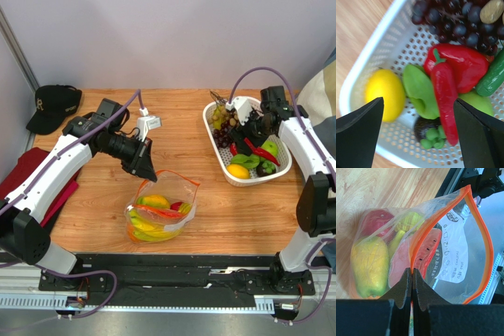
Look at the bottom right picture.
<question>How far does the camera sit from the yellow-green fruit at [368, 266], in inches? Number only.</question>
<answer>8.7</answer>
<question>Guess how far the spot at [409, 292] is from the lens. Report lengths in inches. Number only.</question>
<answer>3.6</answer>
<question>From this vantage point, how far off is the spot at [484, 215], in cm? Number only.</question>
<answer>65.0</answer>
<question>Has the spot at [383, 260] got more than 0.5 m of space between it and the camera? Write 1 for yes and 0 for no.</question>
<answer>0</answer>
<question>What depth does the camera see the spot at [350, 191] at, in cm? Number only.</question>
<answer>30.3</answer>
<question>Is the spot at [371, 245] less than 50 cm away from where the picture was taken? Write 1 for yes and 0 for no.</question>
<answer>1</answer>
